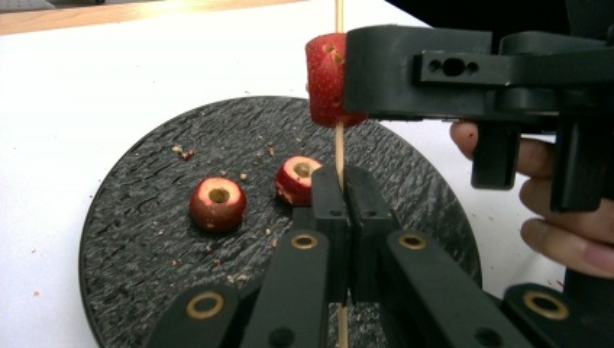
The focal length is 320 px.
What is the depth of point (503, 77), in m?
0.086
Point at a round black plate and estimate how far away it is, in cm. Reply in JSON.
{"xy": [148, 255], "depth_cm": 15.0}
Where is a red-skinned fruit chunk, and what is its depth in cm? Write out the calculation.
Location: (325, 48)
Edges: (317, 36), (340, 120)
Apparent span = sqrt((340 - 317)^2 + (120 - 36)^2) = 87 px
Actual span ≈ 2.4 cm
Depth = focal length * actual span / apparent span = 320 * 2.4 / 87 = 8.8 cm
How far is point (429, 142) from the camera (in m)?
0.277
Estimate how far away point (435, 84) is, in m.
0.089
